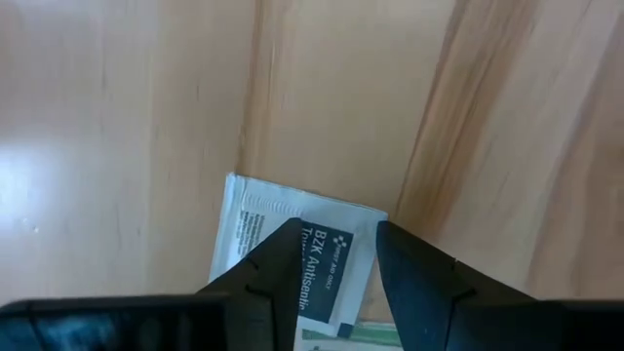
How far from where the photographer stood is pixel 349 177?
0.104 meters

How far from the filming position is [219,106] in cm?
10.2

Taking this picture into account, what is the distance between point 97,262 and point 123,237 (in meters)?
0.018

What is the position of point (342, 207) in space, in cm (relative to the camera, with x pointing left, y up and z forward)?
(-0.9, -1.0, 10.7)

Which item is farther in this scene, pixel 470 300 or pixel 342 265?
pixel 342 265

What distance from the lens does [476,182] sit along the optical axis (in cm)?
10.1

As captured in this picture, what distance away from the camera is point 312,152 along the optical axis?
4.06 inches

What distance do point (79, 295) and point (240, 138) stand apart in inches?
3.96

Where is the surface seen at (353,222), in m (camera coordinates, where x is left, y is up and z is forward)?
(-0.013, -0.015, 0.108)

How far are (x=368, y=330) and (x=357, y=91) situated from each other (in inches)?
3.50

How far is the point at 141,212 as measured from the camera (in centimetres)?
11.6

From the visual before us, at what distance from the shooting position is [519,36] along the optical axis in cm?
8.7

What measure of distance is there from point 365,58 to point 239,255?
0.081m

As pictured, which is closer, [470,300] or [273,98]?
[470,300]

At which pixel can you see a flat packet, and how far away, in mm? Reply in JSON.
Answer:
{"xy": [328, 266], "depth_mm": 114}

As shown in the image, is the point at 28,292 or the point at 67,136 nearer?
the point at 67,136

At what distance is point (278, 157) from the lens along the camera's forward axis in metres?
0.105

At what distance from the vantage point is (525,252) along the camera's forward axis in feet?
0.347
